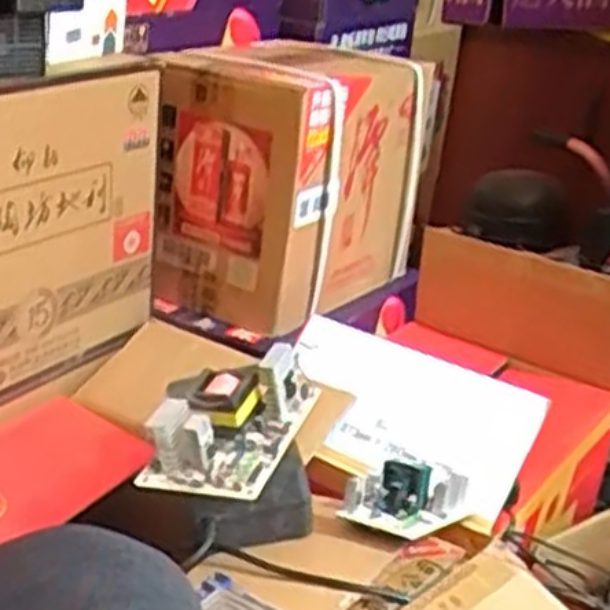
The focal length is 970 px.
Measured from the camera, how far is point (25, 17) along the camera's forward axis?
831 millimetres

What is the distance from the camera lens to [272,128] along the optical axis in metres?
1.013

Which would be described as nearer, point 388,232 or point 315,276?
point 315,276

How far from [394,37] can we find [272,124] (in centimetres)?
49.0

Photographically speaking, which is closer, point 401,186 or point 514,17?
point 401,186

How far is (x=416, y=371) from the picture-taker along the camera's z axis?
97.5cm

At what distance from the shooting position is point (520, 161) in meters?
1.730

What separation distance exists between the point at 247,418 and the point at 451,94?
43.25 inches

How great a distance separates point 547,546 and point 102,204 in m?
0.561

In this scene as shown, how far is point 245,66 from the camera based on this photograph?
104.2cm

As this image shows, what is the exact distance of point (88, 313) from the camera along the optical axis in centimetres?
102.5

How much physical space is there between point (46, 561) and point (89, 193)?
63.0 cm

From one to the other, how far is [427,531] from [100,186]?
464mm

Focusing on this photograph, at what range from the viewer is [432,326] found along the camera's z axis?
1.273 meters

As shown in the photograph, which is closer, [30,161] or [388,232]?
[30,161]

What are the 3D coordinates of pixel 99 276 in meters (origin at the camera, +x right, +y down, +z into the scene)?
(-0.220, -0.030, 1.024)

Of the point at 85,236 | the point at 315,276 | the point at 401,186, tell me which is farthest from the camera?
the point at 401,186

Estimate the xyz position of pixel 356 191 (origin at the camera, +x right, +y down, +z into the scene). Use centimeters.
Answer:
(5.8, -13.1, 114.3)

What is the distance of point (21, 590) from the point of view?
37.2 cm

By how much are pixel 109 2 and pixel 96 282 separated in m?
0.290

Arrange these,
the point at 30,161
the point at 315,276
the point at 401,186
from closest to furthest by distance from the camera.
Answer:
the point at 30,161
the point at 315,276
the point at 401,186

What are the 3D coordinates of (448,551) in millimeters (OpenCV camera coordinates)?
(115, 200, 804)

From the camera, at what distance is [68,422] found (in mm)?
982
